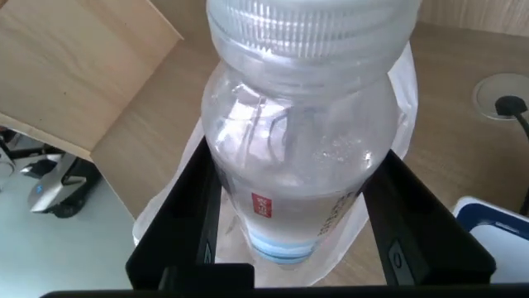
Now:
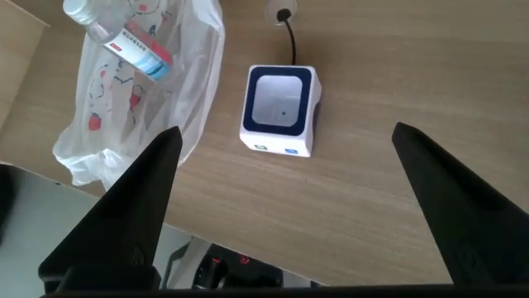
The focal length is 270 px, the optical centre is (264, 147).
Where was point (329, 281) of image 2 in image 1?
out of view
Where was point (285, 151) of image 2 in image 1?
out of view
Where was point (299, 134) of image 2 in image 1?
out of view
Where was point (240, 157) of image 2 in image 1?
out of view
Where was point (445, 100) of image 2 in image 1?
out of view
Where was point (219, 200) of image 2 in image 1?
out of view
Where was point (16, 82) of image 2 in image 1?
[134, 88]
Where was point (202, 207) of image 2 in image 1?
out of view
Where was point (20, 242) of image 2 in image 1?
[93, 213]
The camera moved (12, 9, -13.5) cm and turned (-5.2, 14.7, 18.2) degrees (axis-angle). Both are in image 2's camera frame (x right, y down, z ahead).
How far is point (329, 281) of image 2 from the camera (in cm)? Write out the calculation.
Same point in image 1: out of view, so can't triangulate
Depth ≈ 34.7 cm
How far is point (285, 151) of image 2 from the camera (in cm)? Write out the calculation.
Same point in image 1: out of view, so can't triangulate
Depth ≈ 38.7 cm
